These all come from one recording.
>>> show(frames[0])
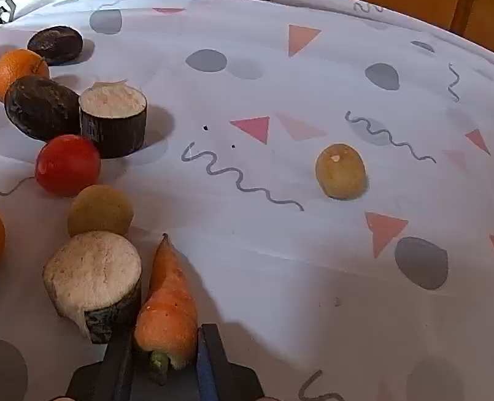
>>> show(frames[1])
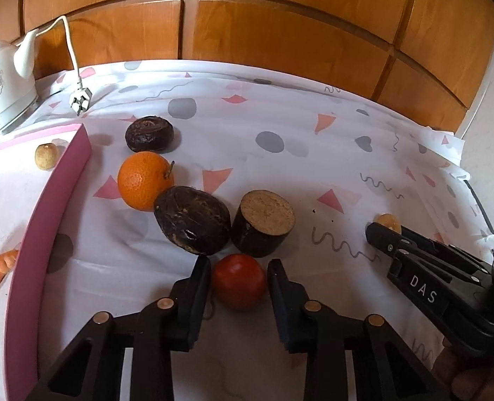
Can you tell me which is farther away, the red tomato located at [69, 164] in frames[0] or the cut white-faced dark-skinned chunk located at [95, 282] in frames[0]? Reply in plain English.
From the camera's viewpoint, the farther of the red tomato located at [69, 164] in frames[0] and the cut white-faced dark-skinned chunk located at [95, 282] in frames[0] is the red tomato.
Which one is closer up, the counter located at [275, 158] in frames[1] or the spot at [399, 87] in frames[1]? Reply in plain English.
From the camera's viewpoint, the closer of the counter located at [275, 158] in frames[1] and the spot at [399, 87] in frames[1] is the counter located at [275, 158] in frames[1].
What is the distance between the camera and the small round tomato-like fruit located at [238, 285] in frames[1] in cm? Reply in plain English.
The small round tomato-like fruit located at [238, 285] in frames[1] lies at roughly 9.9 centimetres from the camera.
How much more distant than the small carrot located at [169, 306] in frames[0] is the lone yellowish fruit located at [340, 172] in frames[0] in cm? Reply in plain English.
Along the optical axis, the lone yellowish fruit located at [340, 172] in frames[0] is offset behind the small carrot located at [169, 306] in frames[0] by 6.6 centimetres.
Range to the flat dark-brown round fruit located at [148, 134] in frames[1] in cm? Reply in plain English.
From where the picture was taken, the flat dark-brown round fruit located at [148, 134] in frames[1] is about 16.2 centimetres away.
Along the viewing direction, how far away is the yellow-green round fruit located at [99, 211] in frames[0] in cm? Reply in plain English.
From the lens, the yellow-green round fruit located at [99, 211] in frames[0] is about 13.6 centimetres away.
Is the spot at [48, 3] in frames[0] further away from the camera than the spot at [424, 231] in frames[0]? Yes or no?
yes
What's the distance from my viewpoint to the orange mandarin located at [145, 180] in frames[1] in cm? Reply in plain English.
The orange mandarin located at [145, 180] in frames[1] appears at a camera distance of 11.6 centimetres.
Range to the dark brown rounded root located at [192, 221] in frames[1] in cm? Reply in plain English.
The range from the camera to the dark brown rounded root located at [192, 221] in frames[1] is 10.6 centimetres.
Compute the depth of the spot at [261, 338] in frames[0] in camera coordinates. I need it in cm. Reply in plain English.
In camera coordinates, the spot at [261, 338] in frames[0] has a depth of 13.0 centimetres.
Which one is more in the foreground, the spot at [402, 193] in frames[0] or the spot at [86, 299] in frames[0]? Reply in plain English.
Depth-wise, of the spot at [402, 193] in frames[0] and the spot at [86, 299] in frames[0], the nearer is the spot at [86, 299] in frames[0].
